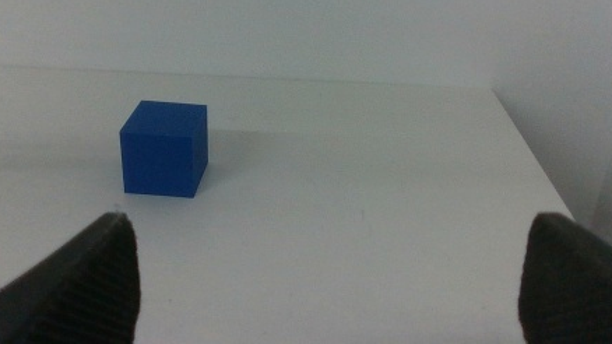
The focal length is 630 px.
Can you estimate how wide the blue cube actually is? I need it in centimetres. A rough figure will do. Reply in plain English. Best guess: 6 cm.
